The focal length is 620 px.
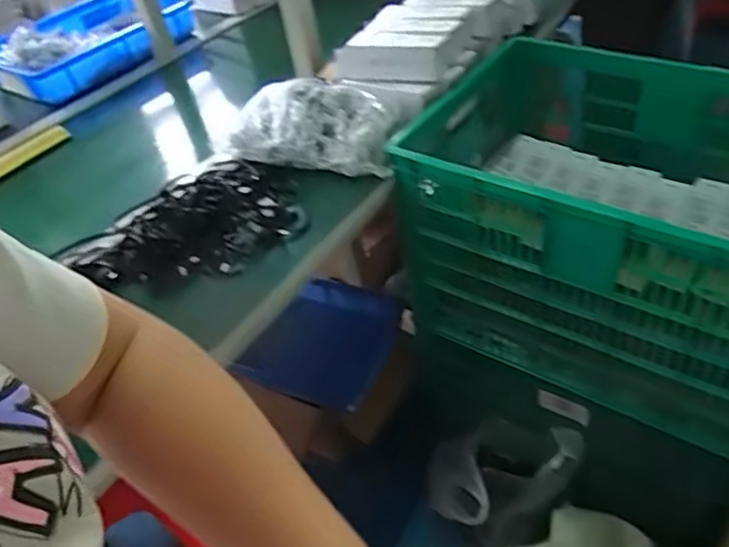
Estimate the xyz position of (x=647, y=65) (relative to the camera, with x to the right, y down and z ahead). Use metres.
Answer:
(0.499, -0.368, 1.044)

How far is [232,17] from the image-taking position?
168.0 centimetres

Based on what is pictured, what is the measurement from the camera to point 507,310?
1052 millimetres

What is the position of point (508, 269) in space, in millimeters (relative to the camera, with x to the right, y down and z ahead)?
(231, -6, 970)

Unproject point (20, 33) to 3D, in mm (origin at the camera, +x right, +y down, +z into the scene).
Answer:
(-763, -537, 1468)

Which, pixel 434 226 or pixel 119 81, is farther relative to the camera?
pixel 119 81

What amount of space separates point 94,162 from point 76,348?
1.191m

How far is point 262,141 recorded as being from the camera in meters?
1.050

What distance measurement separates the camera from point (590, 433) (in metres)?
1.117

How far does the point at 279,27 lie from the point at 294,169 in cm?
71.2

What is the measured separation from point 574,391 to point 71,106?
3.933 feet

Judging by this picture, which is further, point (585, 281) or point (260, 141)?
point (260, 141)

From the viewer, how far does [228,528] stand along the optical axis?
0.342 m

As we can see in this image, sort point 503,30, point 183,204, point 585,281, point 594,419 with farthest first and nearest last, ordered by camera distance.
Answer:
1. point 503,30
2. point 594,419
3. point 183,204
4. point 585,281

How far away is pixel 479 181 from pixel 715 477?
63.5 cm

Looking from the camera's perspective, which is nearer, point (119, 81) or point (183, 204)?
point (183, 204)

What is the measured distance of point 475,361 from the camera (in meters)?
1.256

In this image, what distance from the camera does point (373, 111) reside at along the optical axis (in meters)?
1.032

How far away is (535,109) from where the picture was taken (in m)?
1.251

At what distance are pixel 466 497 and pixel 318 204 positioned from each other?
1.935 feet

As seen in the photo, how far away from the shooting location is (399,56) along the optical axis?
3.592 ft

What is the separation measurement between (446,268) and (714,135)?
526 millimetres

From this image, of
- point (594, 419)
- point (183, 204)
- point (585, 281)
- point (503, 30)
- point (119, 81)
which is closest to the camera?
point (585, 281)
